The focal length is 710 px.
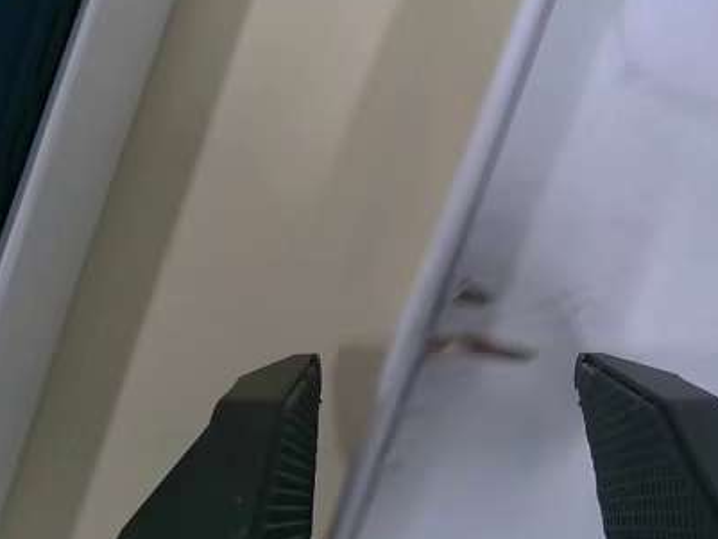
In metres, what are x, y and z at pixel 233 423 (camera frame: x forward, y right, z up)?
(0.076, -0.013, -0.017)

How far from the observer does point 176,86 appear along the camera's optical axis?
118mm

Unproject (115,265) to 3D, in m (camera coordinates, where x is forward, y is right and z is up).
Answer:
(0.115, -0.039, 0.000)

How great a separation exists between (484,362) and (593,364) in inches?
0.73

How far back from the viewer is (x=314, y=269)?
0.113m

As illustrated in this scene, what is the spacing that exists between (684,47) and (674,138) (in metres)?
0.015

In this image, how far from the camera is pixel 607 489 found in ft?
0.286

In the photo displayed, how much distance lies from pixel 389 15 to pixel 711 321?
0.072m

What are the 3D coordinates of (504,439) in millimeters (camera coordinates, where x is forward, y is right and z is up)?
(105, 22, -26)

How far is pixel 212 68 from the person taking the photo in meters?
0.119

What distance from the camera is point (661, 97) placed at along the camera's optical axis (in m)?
0.114

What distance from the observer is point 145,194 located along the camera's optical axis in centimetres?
11.6

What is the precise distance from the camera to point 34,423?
0.112 m

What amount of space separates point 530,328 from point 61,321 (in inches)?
2.90

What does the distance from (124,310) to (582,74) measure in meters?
0.083

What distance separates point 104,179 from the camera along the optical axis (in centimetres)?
11.3

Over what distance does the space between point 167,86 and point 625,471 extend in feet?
0.296

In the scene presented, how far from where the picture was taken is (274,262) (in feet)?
0.376
